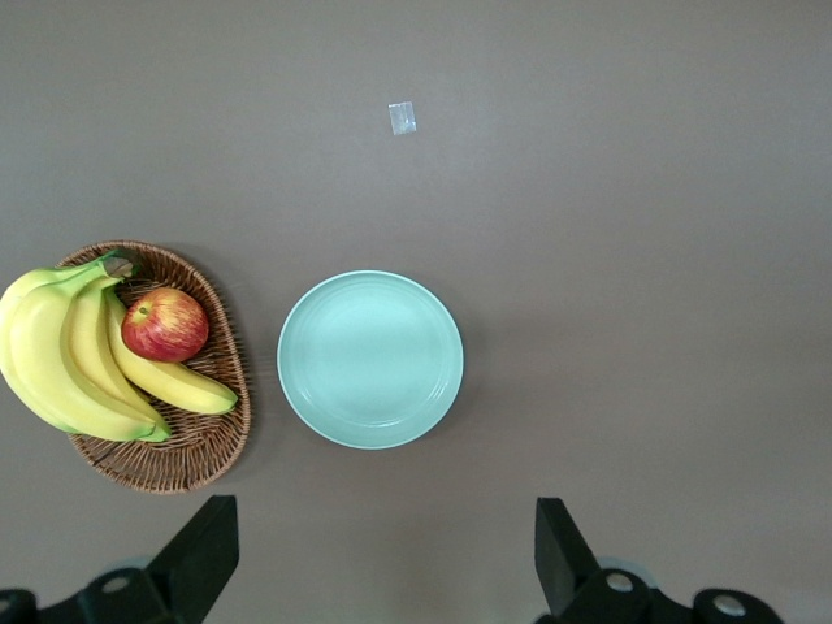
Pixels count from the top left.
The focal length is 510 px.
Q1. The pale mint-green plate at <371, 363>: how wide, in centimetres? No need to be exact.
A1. roughly 20 cm

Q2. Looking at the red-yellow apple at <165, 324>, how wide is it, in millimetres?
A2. roughly 72 mm

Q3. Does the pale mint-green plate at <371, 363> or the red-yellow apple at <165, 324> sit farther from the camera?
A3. the pale mint-green plate

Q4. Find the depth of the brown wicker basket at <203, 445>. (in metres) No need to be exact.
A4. roughly 0.57 m

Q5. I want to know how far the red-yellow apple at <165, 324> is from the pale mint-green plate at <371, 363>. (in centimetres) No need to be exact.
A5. roughly 21 cm

